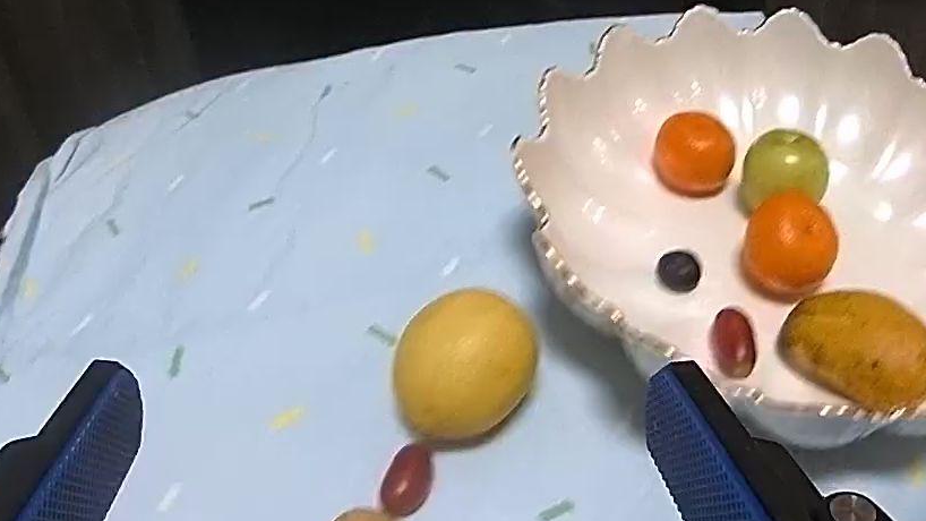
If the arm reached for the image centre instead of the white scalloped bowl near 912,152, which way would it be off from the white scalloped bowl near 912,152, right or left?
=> left
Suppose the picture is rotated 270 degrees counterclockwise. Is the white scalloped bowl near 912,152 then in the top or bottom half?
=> bottom
